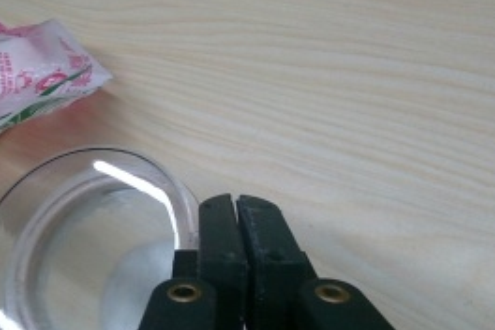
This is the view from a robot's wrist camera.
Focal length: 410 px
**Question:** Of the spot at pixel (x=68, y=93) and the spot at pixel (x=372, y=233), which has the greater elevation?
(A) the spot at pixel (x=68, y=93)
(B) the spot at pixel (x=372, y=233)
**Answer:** A

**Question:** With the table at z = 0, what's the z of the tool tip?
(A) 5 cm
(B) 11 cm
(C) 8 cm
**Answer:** B

